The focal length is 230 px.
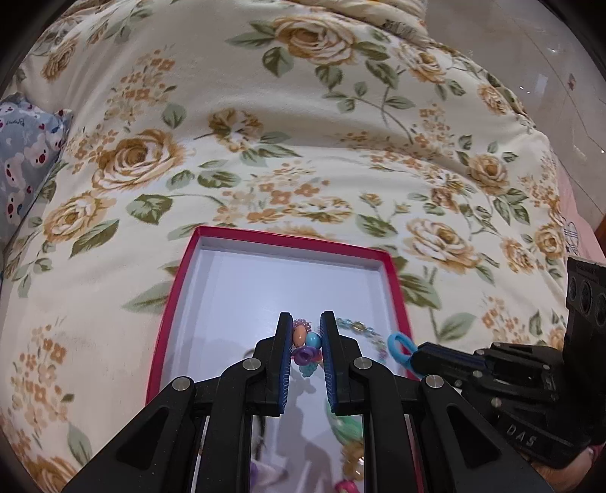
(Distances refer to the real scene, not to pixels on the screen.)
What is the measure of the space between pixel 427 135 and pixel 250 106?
397 mm

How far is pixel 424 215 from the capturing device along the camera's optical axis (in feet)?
1.205

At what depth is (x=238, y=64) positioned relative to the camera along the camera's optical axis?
287 mm

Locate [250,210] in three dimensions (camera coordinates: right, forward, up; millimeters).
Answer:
(-77, 308, 67)

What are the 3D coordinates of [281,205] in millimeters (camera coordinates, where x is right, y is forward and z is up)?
(-35, 323, 76)

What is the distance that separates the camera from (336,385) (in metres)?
0.070

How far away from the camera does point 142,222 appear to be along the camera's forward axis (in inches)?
10.12

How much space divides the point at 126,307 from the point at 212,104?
1.134 feet

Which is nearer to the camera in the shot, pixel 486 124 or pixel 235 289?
pixel 235 289

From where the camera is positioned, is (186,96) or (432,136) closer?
(186,96)

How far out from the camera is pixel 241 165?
356 millimetres

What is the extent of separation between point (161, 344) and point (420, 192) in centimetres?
47.9

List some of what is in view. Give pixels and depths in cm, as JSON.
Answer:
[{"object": "red box", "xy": [286, 240], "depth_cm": 24.0}]

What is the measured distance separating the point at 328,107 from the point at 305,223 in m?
0.254

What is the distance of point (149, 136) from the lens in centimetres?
29.8

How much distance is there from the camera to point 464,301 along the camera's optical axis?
0.266 meters

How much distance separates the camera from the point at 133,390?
13.3 cm

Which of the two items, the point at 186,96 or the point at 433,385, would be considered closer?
the point at 433,385
